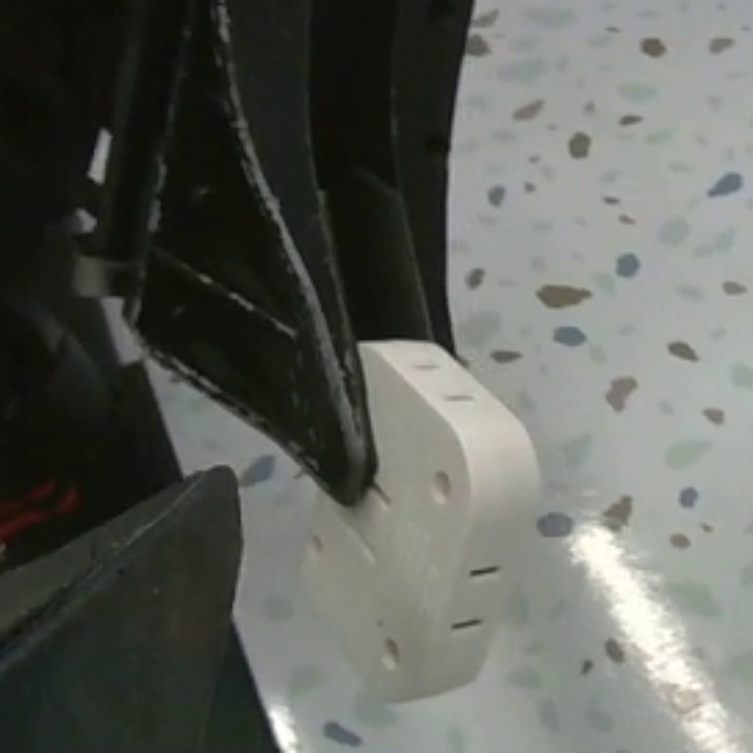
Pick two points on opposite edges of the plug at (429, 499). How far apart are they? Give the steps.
Actual span ≈ 6.7 cm
Opposite edges: (377, 690), (465, 369)
Apparent span = √((465 − 377)² + (690 − 369)²) = 333 px
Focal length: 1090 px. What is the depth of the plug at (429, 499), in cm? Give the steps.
Distance = focal length × actual span / apparent span = 1090 × 6.7 / 333 = 21.9 cm
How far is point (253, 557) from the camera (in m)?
0.46
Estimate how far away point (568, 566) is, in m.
0.44
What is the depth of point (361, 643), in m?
0.22
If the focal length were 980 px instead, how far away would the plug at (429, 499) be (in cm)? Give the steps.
Distance = focal length × actual span / apparent span = 980 × 6.7 / 333 = 19.7 cm
